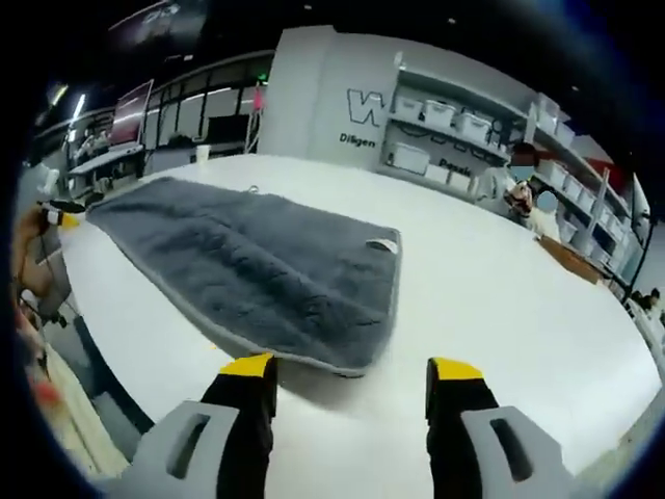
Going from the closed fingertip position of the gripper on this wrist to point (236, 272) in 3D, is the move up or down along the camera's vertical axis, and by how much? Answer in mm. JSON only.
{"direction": "up", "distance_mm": 40}

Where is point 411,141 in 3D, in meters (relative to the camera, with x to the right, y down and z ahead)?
(0.827, -1.422, 2.317)

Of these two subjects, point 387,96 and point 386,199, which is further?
point 387,96

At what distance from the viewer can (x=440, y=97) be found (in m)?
1.929

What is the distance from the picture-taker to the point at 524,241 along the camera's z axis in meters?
0.667

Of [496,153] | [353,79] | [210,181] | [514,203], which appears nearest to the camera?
[210,181]

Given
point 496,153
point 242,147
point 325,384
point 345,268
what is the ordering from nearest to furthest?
point 325,384 < point 345,268 < point 496,153 < point 242,147

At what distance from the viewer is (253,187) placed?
1.668 feet

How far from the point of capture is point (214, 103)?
2755 millimetres

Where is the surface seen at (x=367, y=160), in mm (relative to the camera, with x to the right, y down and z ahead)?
(294, -1235, 2566)

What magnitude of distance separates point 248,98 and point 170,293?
399.2 cm

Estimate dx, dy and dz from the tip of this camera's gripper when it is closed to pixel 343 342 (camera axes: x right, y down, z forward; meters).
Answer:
(-0.012, 0.007, 0.028)

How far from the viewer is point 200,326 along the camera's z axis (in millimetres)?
150

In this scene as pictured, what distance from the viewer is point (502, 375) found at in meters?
0.153

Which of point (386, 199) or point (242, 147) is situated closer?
point (386, 199)

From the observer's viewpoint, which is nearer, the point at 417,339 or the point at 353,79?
the point at 417,339

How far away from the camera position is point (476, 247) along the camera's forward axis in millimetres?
442

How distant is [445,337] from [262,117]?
3106 mm

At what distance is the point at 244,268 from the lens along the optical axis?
0.698 feet

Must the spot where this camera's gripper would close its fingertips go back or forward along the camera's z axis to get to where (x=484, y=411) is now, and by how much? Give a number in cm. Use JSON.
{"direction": "back", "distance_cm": 7.4}

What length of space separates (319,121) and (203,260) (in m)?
2.802

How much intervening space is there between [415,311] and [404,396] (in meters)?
0.103

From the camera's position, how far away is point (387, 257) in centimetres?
29.8

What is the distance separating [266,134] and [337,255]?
2897 mm

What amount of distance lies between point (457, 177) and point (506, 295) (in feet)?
7.427

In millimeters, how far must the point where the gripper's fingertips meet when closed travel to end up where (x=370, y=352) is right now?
24

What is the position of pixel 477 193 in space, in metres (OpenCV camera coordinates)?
(0.870, -0.423, 1.201)
